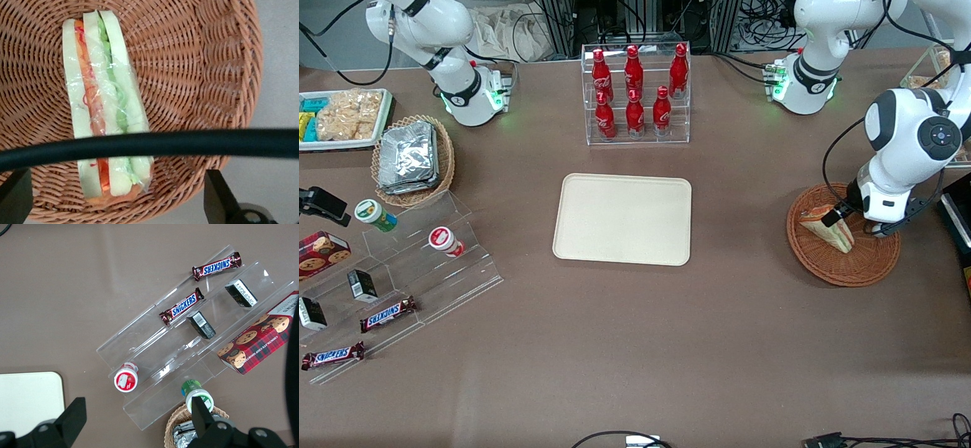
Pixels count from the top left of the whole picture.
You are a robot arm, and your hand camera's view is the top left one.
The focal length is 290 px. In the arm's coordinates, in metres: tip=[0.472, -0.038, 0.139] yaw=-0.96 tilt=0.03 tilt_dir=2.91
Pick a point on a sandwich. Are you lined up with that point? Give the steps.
Sandwich: pixel (104, 113)
Where the gripper would land: (122, 160)
Offset right in the picture ≈ -0.014 m
Offset up in the picture ≈ 0.022 m
Picture right, in the arm's axes = (cos(yaw), sin(yaw)) = (cos(-0.96), sin(-0.96)) = (0.574, -0.819)
Picture up, in the arm's axes = (-sin(yaw), cos(yaw)) = (0.819, 0.574)
Move = offset right × picture right + offset up × picture up = -0.014 × (0.574, -0.819) + 0.022 × (0.819, 0.574) = (0.010, 0.024) m
Goal = tip + move = (0.472, -0.038) + (0.010, 0.024) = (0.482, -0.014) m
Distance to move = √(0.010² + 0.024²) = 0.026 m
Lined up (within 0.02 m)? 0.026 ≥ 0.02, so no
